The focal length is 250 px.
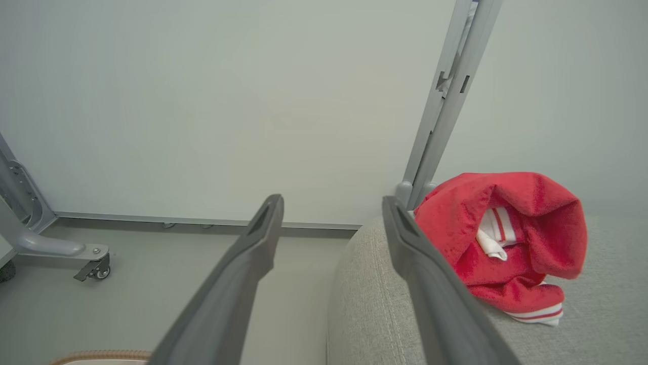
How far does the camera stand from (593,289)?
245 mm

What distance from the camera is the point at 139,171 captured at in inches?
23.51

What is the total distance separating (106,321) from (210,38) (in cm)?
63.0

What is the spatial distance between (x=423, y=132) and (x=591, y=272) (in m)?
0.385

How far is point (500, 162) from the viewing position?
24.27 inches

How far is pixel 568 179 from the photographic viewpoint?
2.131 feet

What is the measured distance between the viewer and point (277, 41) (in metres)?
0.460

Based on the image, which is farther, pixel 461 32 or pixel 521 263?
pixel 461 32

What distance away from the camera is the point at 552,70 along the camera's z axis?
1.638 ft

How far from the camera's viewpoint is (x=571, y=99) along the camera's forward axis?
533mm

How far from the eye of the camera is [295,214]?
0.690 metres

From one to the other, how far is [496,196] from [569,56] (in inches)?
20.10

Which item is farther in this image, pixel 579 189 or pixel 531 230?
pixel 579 189

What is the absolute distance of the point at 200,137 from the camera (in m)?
0.557

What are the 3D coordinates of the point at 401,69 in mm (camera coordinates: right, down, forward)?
(159, -226, 498)

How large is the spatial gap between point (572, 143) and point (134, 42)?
0.998 metres

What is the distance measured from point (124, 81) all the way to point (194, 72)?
0.476 ft

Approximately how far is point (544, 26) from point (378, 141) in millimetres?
384

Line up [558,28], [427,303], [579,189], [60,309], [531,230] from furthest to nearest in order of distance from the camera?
[579,189]
[60,309]
[558,28]
[531,230]
[427,303]

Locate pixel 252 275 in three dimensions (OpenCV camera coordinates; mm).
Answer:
(-22, 29, 78)

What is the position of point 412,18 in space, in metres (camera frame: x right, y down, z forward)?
(0.164, -0.300, 0.449)

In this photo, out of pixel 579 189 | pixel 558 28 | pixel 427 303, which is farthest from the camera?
pixel 579 189
